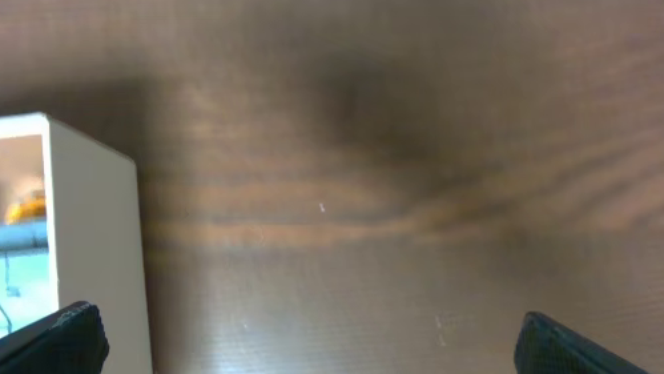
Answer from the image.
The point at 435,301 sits 27.4 centimeters from the camera.
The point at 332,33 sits 29.5 centimeters from the camera.
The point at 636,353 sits 27.8 centimeters from the camera.
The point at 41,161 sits 22.8 centimeters from the camera.
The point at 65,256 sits 17.4 centimeters from the camera.
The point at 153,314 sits 26.0 centimeters from the camera.
